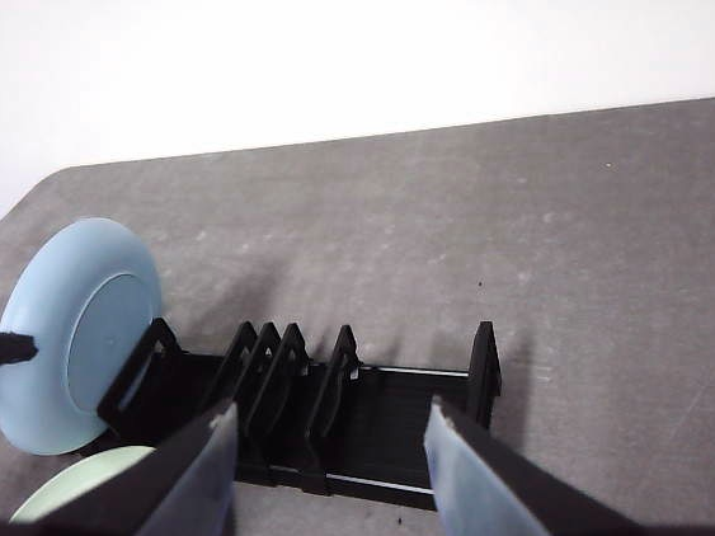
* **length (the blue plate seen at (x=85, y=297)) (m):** 0.190
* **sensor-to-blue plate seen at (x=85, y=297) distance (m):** 0.432
